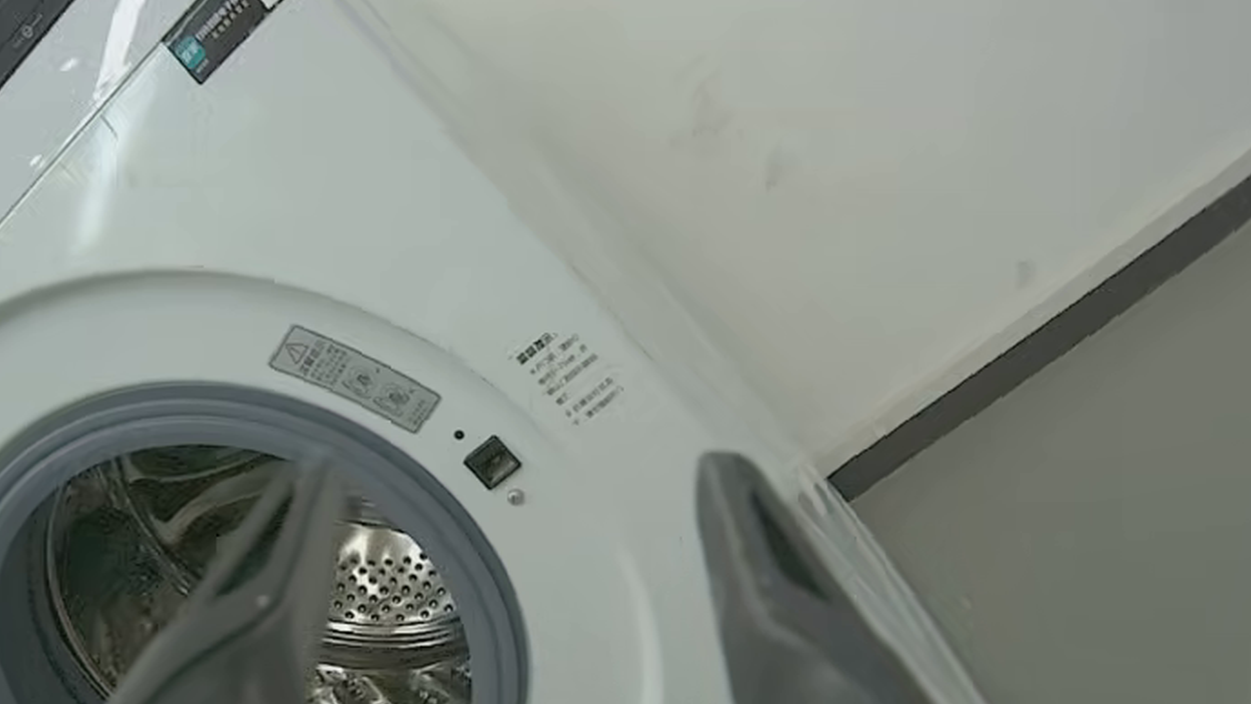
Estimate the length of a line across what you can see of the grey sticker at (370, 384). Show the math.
Actual size ≈ 8.2 cm
Edge pixels: (281, 344), (432, 412)
Apparent size = √((432 − 281)² + (412 − 344)²) = 166 px
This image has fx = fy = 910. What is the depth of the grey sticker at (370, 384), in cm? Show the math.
Distance = focal length × actual size / apparent size = 910 × 8.2 / 166 = 45.0 cm
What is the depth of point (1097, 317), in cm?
97.3
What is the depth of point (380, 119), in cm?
38.7
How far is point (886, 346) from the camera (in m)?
1.01
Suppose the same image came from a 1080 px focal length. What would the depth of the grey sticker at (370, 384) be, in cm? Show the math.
Distance = focal length × actual size / apparent size = 1080 × 8.2 / 166 = 53.3 cm
